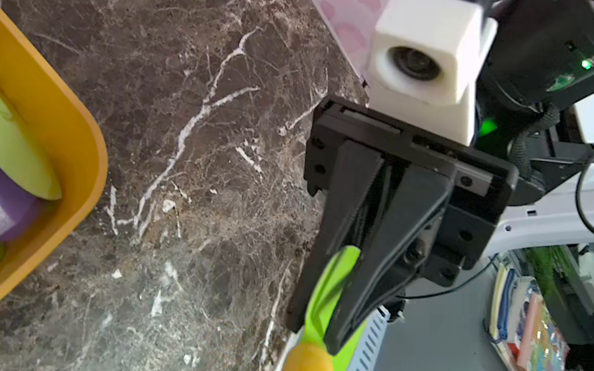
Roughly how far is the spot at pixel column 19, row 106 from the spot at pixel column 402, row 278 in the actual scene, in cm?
Best guess: 26.8 cm.

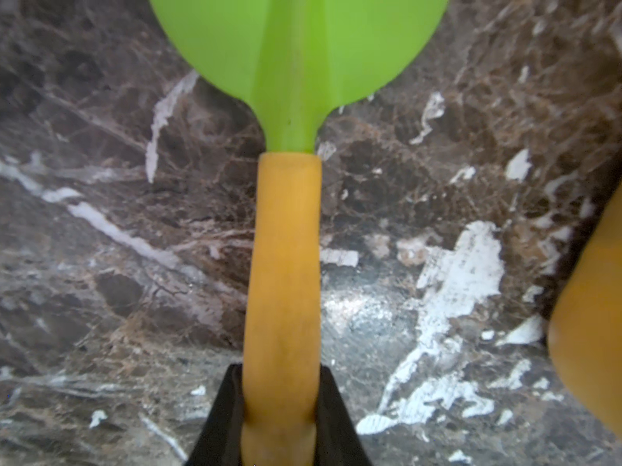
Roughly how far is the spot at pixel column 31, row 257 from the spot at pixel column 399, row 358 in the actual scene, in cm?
Best guess: 14.5 cm.

